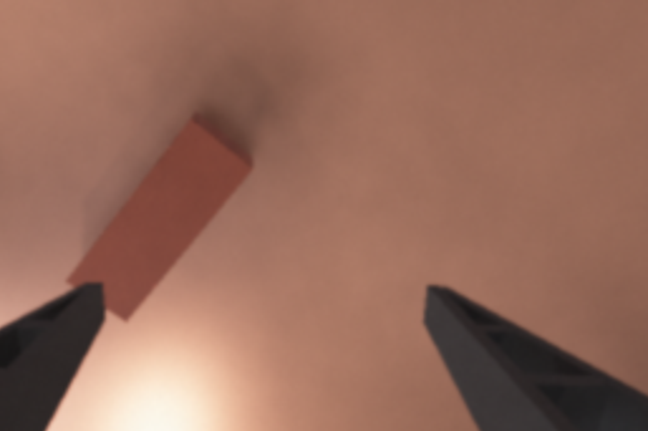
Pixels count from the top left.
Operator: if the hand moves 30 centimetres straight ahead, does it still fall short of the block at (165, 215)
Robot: No
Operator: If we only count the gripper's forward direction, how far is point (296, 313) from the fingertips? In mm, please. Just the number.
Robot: 148
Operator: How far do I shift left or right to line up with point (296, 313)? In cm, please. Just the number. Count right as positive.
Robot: +1.8
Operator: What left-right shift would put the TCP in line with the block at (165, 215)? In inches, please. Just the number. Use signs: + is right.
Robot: -1.8
